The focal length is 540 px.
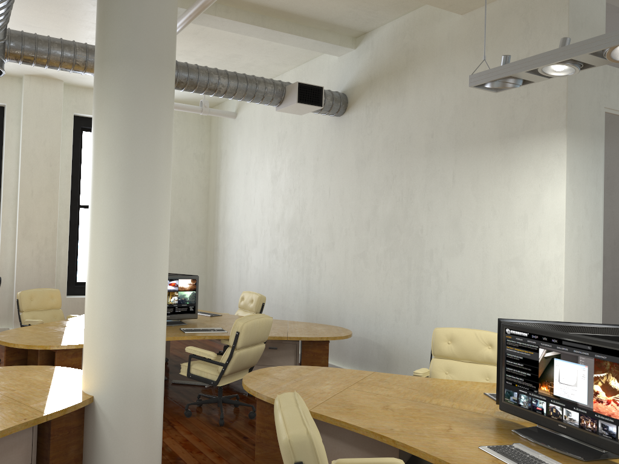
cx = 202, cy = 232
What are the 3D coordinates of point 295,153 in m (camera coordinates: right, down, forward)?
(1.42, -1.19, 8.13)

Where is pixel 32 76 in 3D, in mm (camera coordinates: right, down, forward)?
(-2894, -2649, 9122)

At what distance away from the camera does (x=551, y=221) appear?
4647 millimetres

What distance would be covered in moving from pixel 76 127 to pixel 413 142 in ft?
20.1

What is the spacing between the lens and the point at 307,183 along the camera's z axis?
7.83m

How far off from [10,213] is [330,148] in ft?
17.8

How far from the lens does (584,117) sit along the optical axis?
4674 millimetres

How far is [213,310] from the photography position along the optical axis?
34.2ft

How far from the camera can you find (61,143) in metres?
9.56

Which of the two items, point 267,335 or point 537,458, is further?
point 267,335

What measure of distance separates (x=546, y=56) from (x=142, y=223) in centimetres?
276

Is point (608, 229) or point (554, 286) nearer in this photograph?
point (554, 286)

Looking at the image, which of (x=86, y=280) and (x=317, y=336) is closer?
(x=86, y=280)

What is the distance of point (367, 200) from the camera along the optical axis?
6702 millimetres

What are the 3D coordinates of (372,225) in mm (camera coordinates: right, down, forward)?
(2092, -86, 6610)

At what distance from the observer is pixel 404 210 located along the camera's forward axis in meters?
6.15

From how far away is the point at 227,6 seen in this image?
6.20 meters

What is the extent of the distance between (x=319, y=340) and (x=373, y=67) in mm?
3491

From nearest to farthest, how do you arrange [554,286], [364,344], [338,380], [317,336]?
[338,380] < [554,286] < [317,336] < [364,344]

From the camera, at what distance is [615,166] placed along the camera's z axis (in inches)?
331

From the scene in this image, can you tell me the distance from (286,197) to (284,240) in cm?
66

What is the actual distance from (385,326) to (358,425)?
374 centimetres

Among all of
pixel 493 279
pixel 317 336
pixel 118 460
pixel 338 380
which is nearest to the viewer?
pixel 118 460
